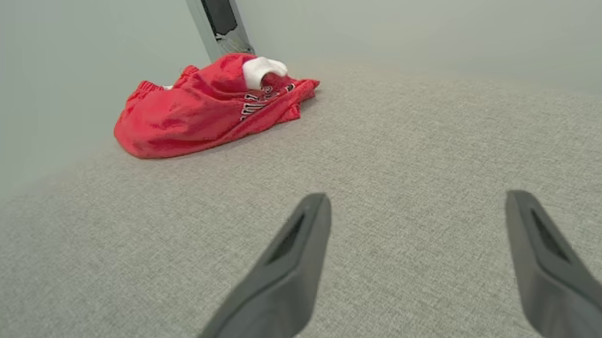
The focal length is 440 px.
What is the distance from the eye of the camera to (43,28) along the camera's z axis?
0.83 meters

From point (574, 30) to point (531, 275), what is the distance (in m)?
0.67

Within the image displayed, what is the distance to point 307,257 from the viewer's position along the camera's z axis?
0.09 m

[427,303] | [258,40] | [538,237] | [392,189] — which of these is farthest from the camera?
[258,40]

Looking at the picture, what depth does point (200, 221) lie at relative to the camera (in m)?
0.33

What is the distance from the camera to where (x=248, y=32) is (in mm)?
1234

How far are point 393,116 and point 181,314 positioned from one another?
8.89 inches

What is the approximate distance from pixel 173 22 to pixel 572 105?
809 millimetres

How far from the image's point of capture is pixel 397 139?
34.4cm

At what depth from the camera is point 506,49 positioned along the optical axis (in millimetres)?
692

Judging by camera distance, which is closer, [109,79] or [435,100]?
[435,100]

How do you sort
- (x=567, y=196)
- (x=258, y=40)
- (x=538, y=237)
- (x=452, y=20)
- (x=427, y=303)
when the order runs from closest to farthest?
1. (x=538, y=237)
2. (x=427, y=303)
3. (x=567, y=196)
4. (x=452, y=20)
5. (x=258, y=40)

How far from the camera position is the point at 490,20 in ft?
2.27

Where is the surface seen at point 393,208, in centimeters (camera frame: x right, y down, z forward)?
(5.8, 2.5, 27.3)

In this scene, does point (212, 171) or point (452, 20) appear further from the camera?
point (452, 20)

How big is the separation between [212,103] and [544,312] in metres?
0.35

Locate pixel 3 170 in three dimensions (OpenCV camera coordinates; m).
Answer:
(-0.494, 0.002, 0.856)

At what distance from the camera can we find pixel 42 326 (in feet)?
0.99

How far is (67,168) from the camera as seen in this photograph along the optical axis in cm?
50.0

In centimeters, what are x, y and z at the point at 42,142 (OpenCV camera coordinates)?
(-44.3, -4.7, 87.6)

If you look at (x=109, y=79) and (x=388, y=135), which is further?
(x=109, y=79)

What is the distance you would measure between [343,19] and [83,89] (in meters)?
0.51

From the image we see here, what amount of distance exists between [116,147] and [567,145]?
437 mm
